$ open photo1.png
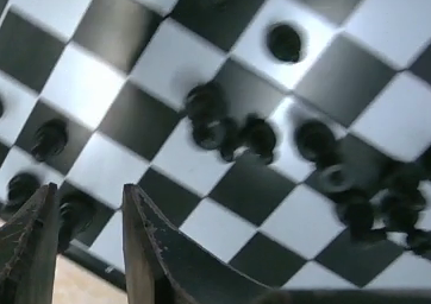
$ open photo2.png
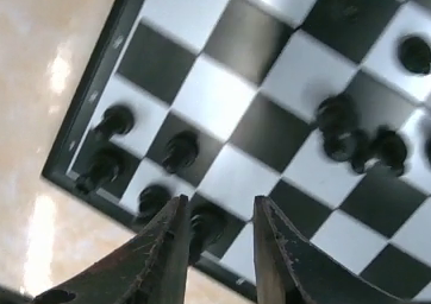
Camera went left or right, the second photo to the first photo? Right
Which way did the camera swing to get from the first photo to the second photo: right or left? Left
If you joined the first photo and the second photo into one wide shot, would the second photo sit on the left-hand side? Yes
